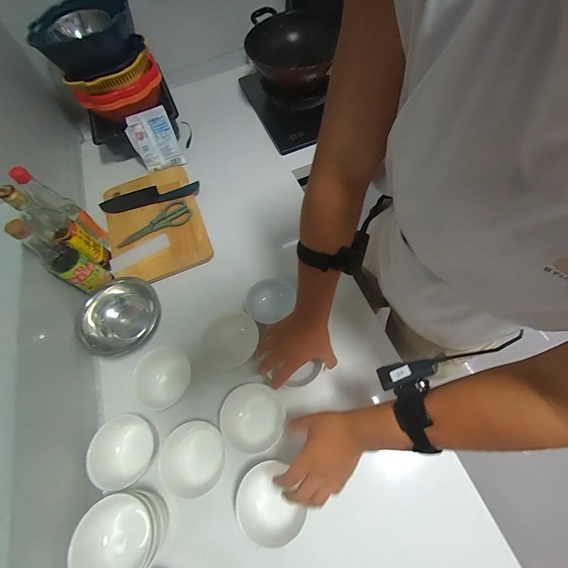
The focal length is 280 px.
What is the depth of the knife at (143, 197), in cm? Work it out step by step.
Opposite edges: (100, 208), (199, 184)
Real size across the line of sight ≈ 28.4 cm
Size in the image = √((199 - 100)² + (208 - 184)²) = 102 px
Distance from the camera = focal length · real size / size in the image = 280 · 28.4 / 102 = 78.0 cm
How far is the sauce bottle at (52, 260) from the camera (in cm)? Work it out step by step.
Opposite edges: (5, 224), (104, 286)
Real size across the line of sight ≈ 23.5 cm
Size in the image = √((104 - 5)² + (286 - 224)²) = 117 px
Distance from the camera = focal length · real size / size in the image = 280 · 23.5 / 117 = 56.2 cm
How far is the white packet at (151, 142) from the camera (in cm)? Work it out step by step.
Opposite edges: (142, 112), (164, 168)
Real size across the line of sight ≈ 17.6 cm
Size in the image = √((164 - 142)² + (168 - 112)²) = 60 px
Distance from the camera = focal length · real size / size in the image = 280 · 17.6 / 60 = 82.1 cm
